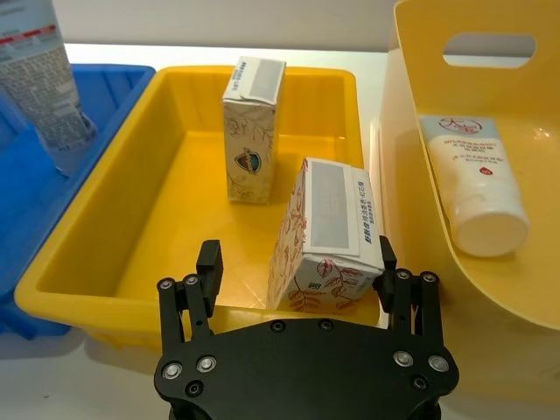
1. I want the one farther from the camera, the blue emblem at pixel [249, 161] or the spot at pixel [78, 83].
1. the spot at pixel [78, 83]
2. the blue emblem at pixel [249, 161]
1
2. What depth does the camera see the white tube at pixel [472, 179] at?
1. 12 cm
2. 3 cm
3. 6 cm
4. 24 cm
4
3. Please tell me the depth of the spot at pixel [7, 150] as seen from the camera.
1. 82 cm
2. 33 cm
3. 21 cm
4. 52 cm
2
